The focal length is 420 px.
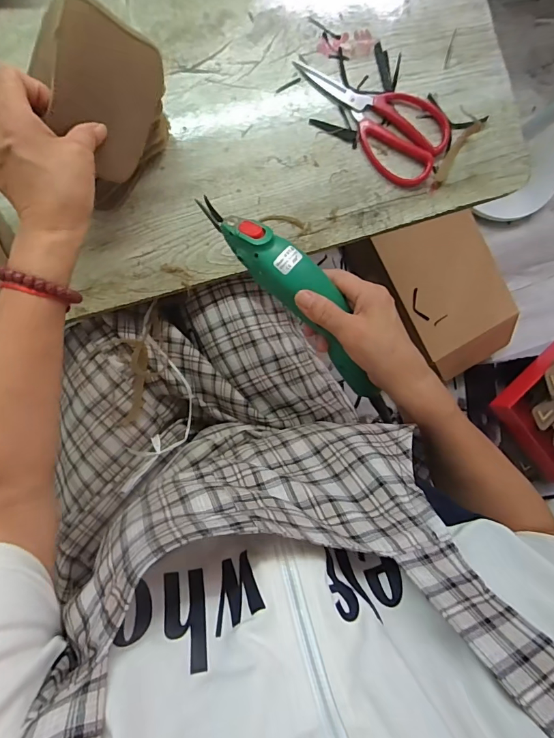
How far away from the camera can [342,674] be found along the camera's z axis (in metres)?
0.190

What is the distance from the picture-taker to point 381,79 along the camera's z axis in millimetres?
487

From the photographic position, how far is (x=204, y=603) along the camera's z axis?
228 millimetres

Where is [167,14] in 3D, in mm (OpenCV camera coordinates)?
(-119, -384, 454)

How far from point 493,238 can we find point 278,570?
117.9 centimetres

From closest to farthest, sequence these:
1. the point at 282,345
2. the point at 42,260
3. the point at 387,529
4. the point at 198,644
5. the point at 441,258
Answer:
the point at 198,644
the point at 387,529
the point at 42,260
the point at 282,345
the point at 441,258

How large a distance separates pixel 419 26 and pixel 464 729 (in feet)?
2.145

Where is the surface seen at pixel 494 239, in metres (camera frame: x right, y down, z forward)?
(0.591, -0.353, 1.137)

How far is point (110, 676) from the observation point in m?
0.182

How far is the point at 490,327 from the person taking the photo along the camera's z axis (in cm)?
98.7

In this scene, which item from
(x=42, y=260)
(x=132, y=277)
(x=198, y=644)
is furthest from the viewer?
(x=132, y=277)

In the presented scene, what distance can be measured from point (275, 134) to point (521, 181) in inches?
12.03

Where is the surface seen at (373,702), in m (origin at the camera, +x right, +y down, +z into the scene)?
(0.041, 0.142, 0.178)

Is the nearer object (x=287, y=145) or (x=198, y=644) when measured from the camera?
(x=198, y=644)

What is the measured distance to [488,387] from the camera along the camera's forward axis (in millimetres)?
982

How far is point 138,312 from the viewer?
48.3cm

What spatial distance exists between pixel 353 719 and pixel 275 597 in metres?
0.061

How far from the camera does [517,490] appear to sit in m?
0.369

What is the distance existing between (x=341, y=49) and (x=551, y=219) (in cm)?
89.3

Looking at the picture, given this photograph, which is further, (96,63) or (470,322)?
(470,322)

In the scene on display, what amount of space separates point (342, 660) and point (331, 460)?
0.140 metres

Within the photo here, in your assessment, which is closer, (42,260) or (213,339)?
(42,260)

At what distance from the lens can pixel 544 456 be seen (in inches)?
35.67
